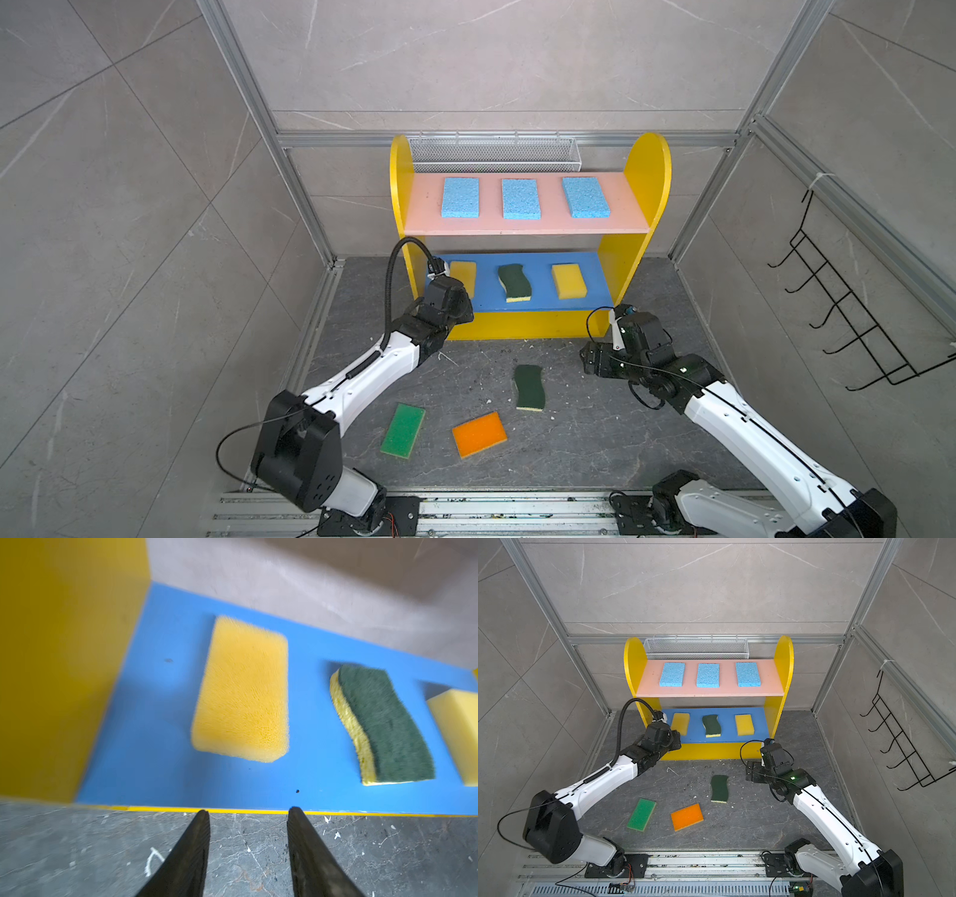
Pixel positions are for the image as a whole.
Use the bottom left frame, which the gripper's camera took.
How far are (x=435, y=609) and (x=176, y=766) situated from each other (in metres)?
0.56

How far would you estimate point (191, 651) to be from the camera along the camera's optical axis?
0.19 metres

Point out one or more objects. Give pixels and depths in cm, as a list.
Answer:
- shelf (155, 737): 15.3 cm

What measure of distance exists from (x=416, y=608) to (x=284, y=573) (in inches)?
11.29

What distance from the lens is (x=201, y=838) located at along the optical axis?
8.3cm

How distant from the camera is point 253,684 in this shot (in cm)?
15.9

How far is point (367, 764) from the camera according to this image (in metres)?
0.18

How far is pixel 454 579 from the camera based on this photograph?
333 mm

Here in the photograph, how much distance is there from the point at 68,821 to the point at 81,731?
0.18 meters

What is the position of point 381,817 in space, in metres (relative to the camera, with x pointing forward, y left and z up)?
(0.329, -0.239, -0.155)

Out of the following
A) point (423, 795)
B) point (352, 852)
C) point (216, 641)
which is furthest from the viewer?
point (352, 852)

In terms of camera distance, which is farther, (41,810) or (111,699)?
(41,810)

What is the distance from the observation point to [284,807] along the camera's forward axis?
0.510 ft

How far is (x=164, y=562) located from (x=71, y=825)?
1.269 feet

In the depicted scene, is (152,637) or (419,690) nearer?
(152,637)

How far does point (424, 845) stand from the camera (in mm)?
329

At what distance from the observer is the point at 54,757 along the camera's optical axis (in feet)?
0.34

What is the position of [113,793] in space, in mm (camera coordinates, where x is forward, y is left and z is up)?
(134, 79, -45)
